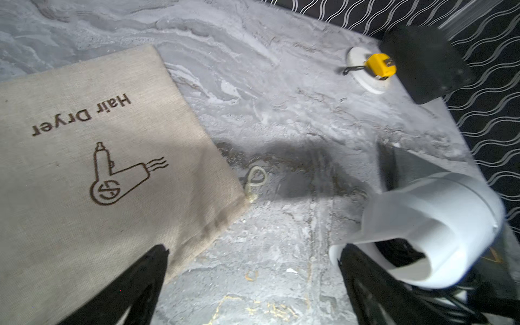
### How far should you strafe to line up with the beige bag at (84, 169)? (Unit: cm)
17.3 left

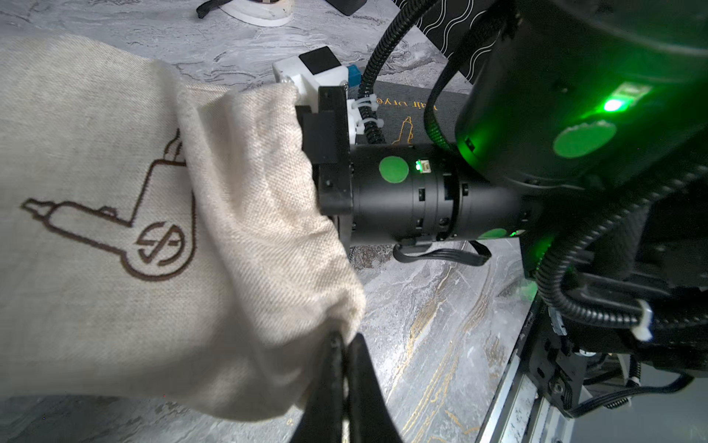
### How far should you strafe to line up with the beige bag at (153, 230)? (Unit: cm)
8.6 left

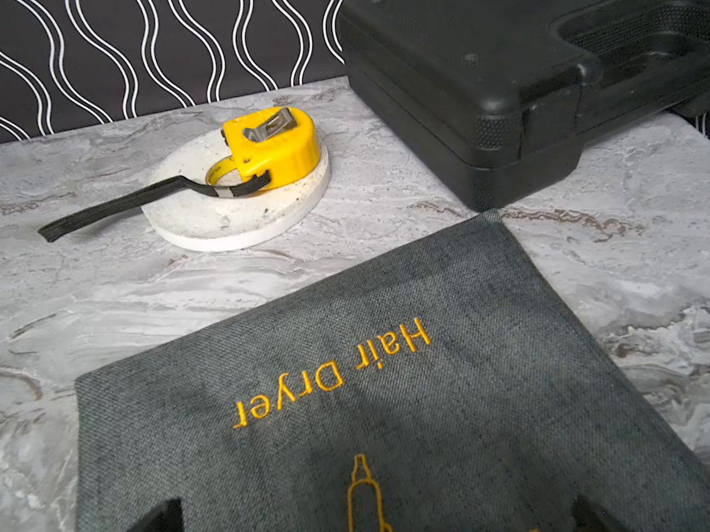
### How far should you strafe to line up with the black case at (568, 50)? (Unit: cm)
9.4 right

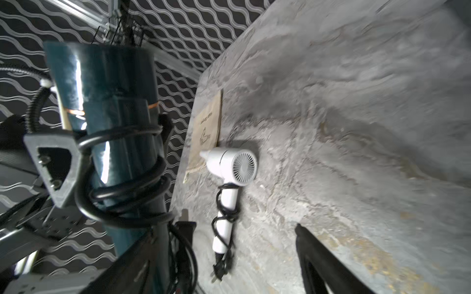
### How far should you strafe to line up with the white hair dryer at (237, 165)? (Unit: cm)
1.5 right

